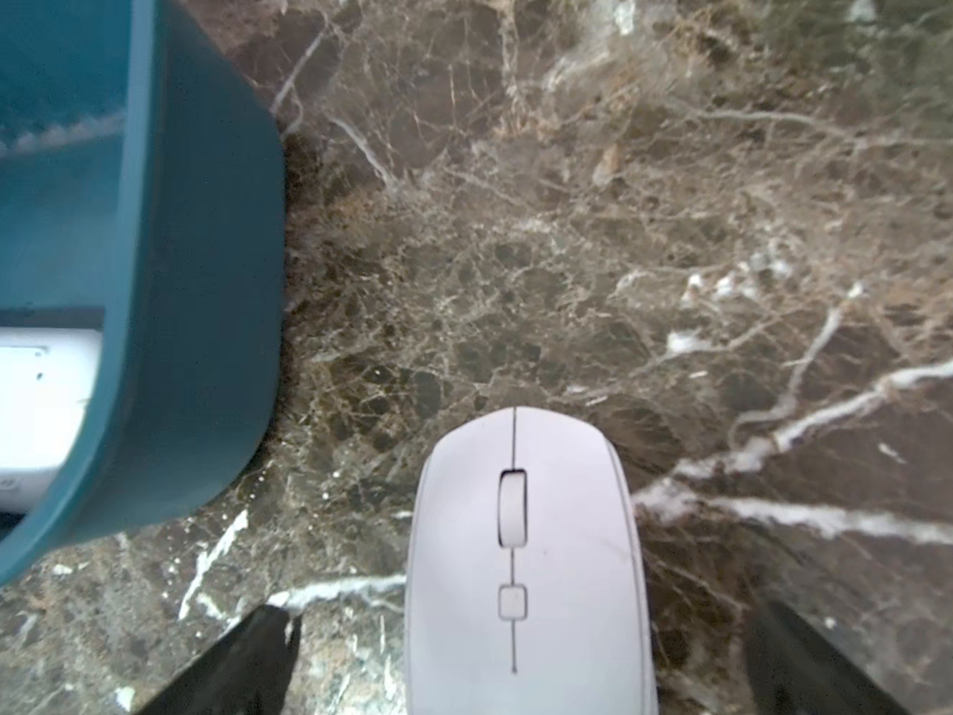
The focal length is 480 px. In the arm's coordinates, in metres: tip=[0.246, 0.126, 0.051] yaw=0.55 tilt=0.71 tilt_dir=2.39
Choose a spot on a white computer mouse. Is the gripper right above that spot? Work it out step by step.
White computer mouse: pixel (529, 633)
Spot straight below the gripper: (527, 616)
Offset right in the image: about 0.000 m
Offset up in the image: about -0.004 m
Image right, in the arm's axes = (cos(yaw), sin(yaw)) = (cos(0.55), sin(0.55)) = (0.853, 0.523)
Image up, in the arm's axes = (-sin(yaw), cos(yaw)) = (-0.523, 0.853)
Move = offset right * image right + offset up * image up = 0.000 * (0.853, 0.523) + (-0.004) * (-0.523, 0.853) = (0.002, -0.003) m
Target = tip + move = (0.246, 0.126) + (0.002, -0.003) = (0.248, 0.123) m
Length of the move = sqrt(0.002^2 + (-0.003)^2) = 0.004 m
Lined up (within 0.02 m)? 0.004 < 0.02, so yes
